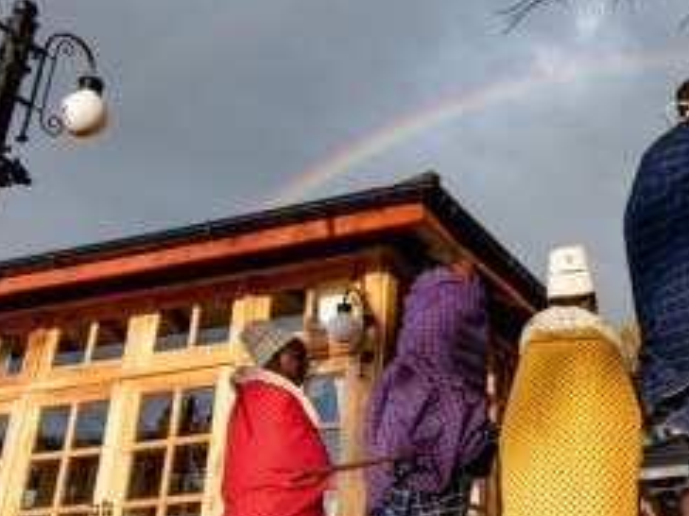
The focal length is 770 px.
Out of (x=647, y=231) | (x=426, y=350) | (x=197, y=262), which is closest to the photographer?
(x=647, y=231)

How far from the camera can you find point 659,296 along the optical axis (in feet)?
7.79

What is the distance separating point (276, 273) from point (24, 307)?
97.8 inches

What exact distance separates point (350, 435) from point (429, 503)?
2427 mm

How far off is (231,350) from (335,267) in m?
1.04

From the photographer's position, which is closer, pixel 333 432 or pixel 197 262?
pixel 333 432

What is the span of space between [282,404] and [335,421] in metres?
2.68

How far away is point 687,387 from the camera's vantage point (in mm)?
2139

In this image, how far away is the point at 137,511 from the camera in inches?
230

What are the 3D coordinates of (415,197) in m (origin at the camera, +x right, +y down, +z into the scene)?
(0.54, -0.42, 5.58)

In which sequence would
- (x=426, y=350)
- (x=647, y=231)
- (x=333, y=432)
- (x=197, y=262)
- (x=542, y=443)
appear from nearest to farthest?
(x=542, y=443)
(x=647, y=231)
(x=426, y=350)
(x=333, y=432)
(x=197, y=262)

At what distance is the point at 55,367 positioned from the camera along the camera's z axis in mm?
6984

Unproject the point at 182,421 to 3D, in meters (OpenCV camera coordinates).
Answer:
(-1.17, 1.26, 6.10)

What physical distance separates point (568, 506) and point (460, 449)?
96 cm

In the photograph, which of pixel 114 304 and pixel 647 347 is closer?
pixel 647 347

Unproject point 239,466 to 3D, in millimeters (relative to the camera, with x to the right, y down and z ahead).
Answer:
(-347, 739, 2759)

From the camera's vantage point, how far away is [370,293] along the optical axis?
18.9 feet

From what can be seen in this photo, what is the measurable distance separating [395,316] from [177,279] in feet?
6.45

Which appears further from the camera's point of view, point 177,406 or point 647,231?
point 177,406

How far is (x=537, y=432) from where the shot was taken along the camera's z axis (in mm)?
2064

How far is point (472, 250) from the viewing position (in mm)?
6253

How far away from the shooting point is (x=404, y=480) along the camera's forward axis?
2900 millimetres

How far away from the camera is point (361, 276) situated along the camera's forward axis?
587 centimetres
